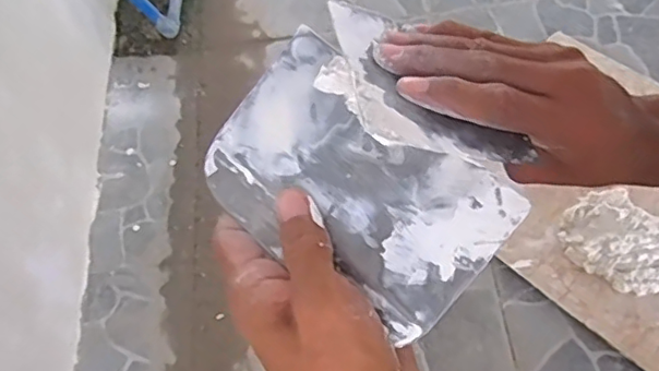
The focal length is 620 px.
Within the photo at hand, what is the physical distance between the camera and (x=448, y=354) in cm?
74.8

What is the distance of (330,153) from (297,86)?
0.040 metres

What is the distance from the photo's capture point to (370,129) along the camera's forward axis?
0.847 feet

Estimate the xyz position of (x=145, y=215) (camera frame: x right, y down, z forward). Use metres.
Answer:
(-0.261, 0.043, 0.885)

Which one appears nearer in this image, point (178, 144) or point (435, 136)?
point (435, 136)

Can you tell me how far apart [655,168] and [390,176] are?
16.4cm

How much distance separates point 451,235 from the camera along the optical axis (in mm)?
273

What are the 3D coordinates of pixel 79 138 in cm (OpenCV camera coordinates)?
(-35.3, -6.7, 87.7)

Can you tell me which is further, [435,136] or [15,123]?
[15,123]

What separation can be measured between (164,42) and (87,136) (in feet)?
0.782

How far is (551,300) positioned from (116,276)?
0.561m

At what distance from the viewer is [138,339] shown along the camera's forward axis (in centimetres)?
78.8

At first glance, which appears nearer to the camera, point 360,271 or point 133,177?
point 360,271

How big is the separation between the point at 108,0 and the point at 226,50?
21.4cm

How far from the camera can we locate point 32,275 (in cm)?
71.7

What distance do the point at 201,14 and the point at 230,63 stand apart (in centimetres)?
13.3

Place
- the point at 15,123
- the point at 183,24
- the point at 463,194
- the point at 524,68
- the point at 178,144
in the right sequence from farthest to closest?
the point at 183,24, the point at 178,144, the point at 15,123, the point at 524,68, the point at 463,194

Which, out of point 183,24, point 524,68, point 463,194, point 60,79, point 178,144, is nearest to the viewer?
point 463,194

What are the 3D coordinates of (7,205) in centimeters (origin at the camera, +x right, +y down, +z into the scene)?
(-35.3, 2.2, 68.3)

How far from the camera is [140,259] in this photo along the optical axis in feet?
2.789

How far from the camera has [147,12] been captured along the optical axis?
1.004 meters

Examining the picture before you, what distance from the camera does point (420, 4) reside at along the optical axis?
1.033 metres

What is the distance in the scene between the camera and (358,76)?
0.293 m
